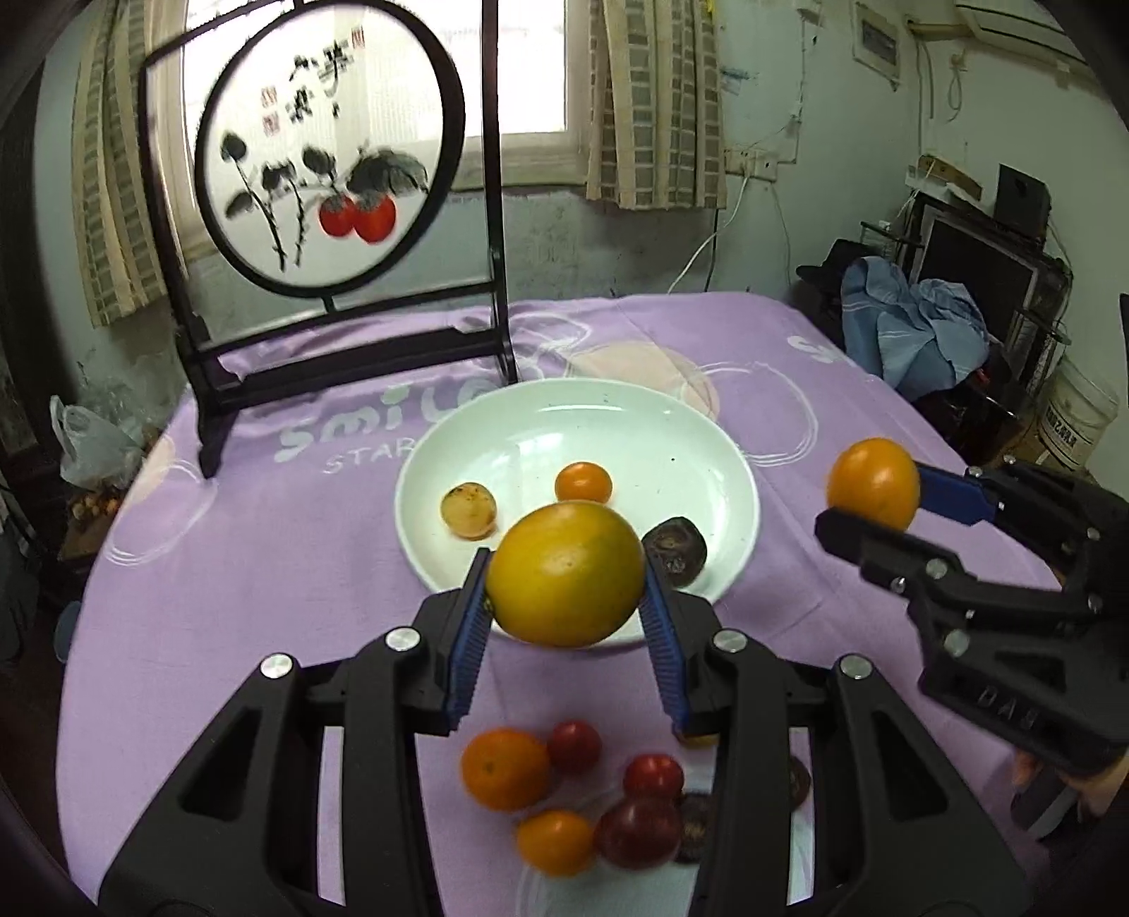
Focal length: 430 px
- the yellow loquat seen at (468, 510) observed depth: 272mm
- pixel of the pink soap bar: not visible
- framed round painting position in the image: (329, 149)
